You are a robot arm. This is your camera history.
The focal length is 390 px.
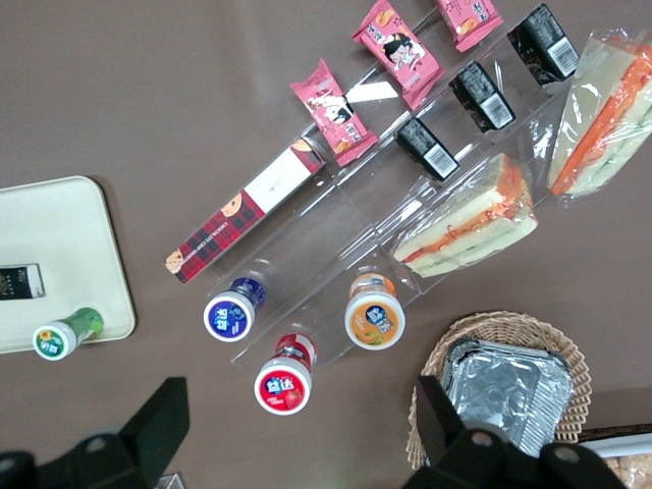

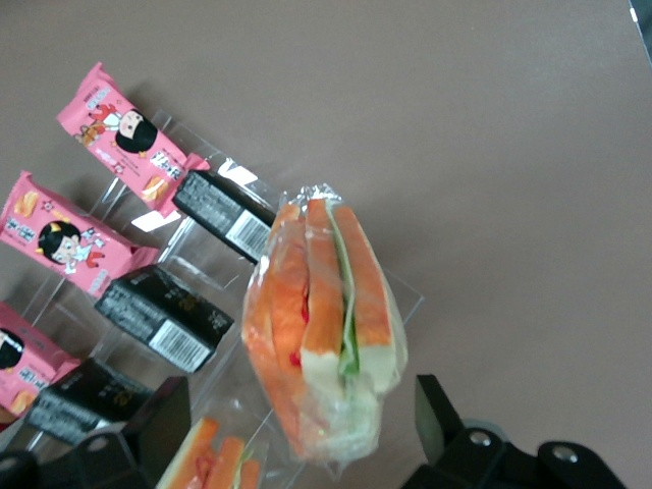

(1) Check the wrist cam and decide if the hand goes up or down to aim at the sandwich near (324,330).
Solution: up
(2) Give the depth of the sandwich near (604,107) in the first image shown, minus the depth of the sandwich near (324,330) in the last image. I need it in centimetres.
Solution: 18.8 cm
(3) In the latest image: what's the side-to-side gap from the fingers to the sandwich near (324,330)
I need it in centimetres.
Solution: right by 0.8 cm
